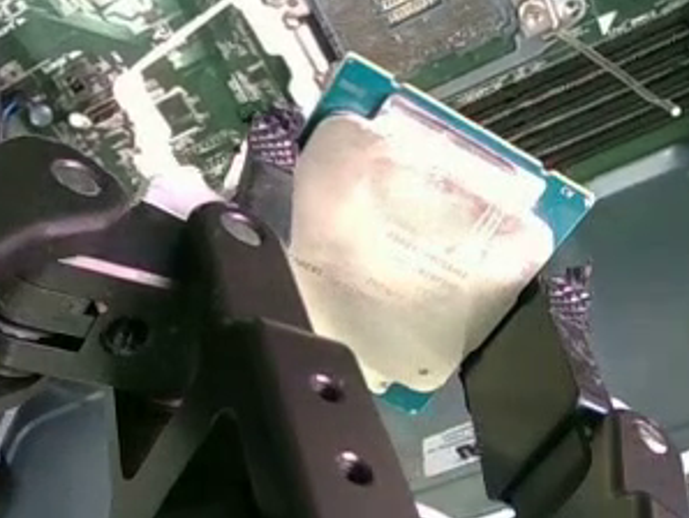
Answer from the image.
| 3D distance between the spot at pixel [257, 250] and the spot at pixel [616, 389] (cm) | 17 |
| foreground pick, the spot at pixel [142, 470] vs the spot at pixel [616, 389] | spot at pixel [142, 470] |
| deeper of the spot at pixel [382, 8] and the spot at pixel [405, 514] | spot at pixel [382, 8] |
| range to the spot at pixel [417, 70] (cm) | 32 |
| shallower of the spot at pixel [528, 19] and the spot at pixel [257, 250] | spot at pixel [257, 250] |
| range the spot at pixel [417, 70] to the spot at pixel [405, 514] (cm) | 26 |
